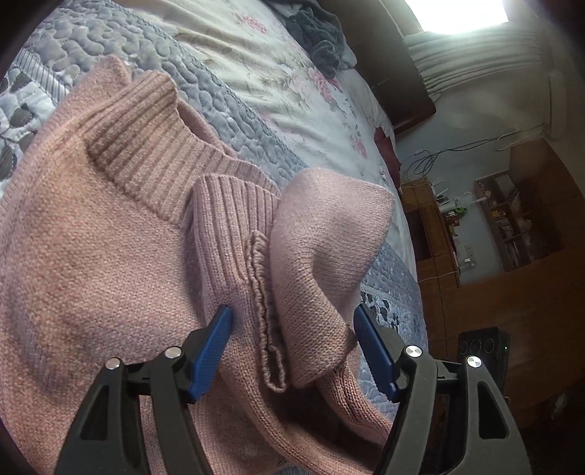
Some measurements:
Query: Depth estimate for the surface at (238, 437), please. Reply in plain English.
Result: The surface at (238, 437) sits 11 cm from the camera.
Query: Depth reading at the surface at (319, 76)? Reply in plain English.
Result: The image puts the surface at (319, 76) at a depth of 56 cm.
Query: Which is closer to where the photo was taken from, the surface at (242, 374) or the surface at (461, 137)? Reply in plain English.
Result: Of the surface at (242, 374) and the surface at (461, 137), the camera is closer to the surface at (242, 374).
Query: Quick check: how far is the surface at (307, 83) from the surface at (242, 374)? Reply in plain English.
Result: The real-world distance between the surface at (307, 83) and the surface at (242, 374) is approximately 63 cm.
Query: I'm trying to tell which is farther from the camera, the surface at (307, 83) or the surface at (358, 104). Reply in plain English.
Result: Of the surface at (307, 83) and the surface at (358, 104), the one farther from the camera is the surface at (358, 104).
Query: Find the depth of the surface at (477, 319). Reply in plain English.
Result: Looking through the camera, the surface at (477, 319) is about 121 cm away.
Query: Find the real distance, not the image one, between the surface at (358, 104) and the surface at (319, 76). Reply in plain English.
Result: As the crow flies, the surface at (358, 104) to the surface at (319, 76) is 49 cm.
